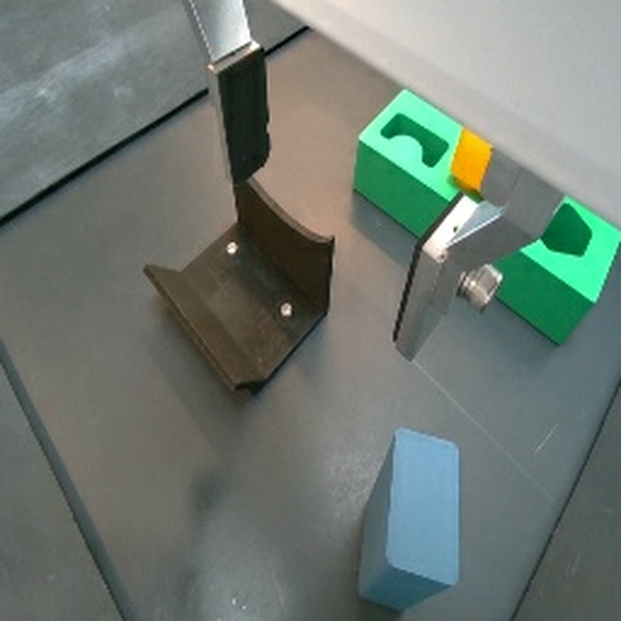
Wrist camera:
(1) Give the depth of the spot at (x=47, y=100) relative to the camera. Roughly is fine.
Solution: Close to 403 mm.
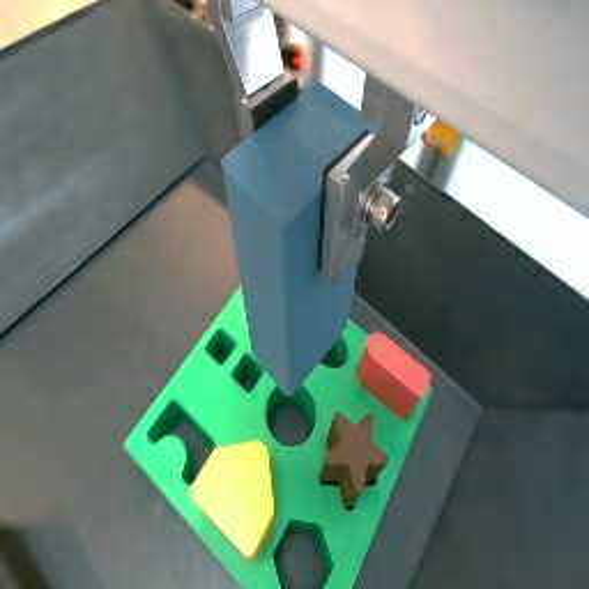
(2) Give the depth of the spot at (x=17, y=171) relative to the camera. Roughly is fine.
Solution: Close to 447 mm.
